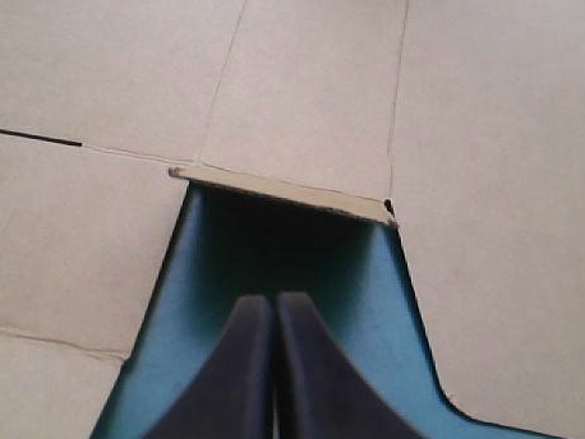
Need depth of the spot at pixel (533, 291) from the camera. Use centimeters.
31.1
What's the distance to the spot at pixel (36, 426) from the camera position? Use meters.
0.252
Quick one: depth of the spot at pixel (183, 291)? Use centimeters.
29.1
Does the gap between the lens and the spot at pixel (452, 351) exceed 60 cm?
No.
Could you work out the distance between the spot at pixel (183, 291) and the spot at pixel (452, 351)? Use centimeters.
12.4
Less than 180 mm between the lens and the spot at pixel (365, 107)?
No.
